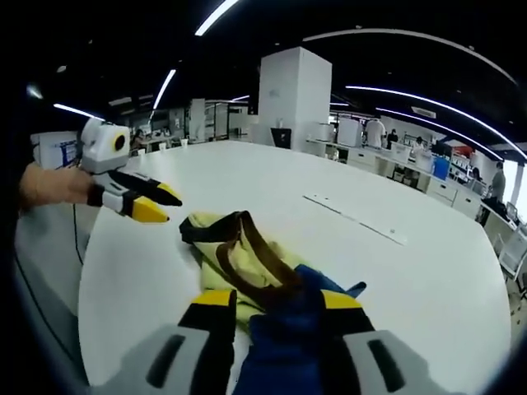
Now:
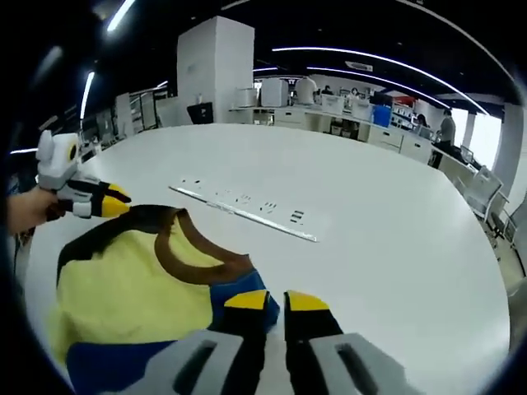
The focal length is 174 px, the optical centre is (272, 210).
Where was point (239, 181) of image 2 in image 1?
[353, 205]
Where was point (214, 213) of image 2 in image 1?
[345, 221]
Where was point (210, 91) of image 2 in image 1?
[290, 118]
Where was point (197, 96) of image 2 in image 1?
[278, 120]
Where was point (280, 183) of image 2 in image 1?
[378, 213]
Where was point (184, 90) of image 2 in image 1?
[265, 112]
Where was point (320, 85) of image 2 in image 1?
[387, 128]
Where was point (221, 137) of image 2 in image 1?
[319, 168]
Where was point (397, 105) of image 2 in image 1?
[455, 156]
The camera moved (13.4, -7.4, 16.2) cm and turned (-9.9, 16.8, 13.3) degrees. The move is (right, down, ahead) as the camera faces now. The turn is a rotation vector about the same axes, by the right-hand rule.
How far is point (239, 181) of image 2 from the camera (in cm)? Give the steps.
In image 1: (353, 205)
Lens distortion: too large to triangulate
Depth ≈ 32.1 cm
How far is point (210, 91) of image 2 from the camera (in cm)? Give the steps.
In image 1: (290, 118)
Lens distortion: too large to triangulate
Depth ≈ 206.1 cm
